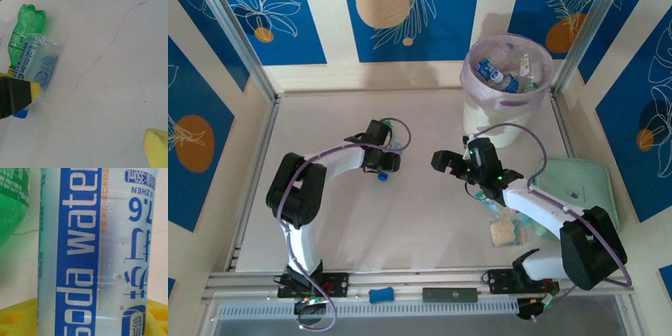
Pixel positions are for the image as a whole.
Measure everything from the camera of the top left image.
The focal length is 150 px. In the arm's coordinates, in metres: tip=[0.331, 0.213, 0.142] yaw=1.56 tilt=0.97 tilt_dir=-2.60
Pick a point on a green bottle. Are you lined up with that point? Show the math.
Green bottle: pixel (24, 25)
Where the gripper would land if it went straight down: (130, 133)
Offset right in the image ~ -0.171 m
Offset up in the image ~ 0.211 m
Image right, in the arm's axes = (cos(yaw), sin(yaw)) = (cos(1.56), sin(1.56)) = (0.011, 1.000)
Image up, in the arm's axes = (-sin(yaw), cos(yaw)) = (-1.000, 0.011)
Move = offset right * image right + offset up * image up = -0.171 * (0.011, 1.000) + 0.211 * (-1.000, 0.011) = (-0.213, -0.169) m
New position = tip + move = (0.331, 0.213) + (-0.213, -0.169) = (0.118, 0.044) m
Distance to move = sqrt((-0.213)**2 + (-0.169)**2) = 0.272 m
Lined up (within 0.02 m)? 0.272 >= 0.02, so no
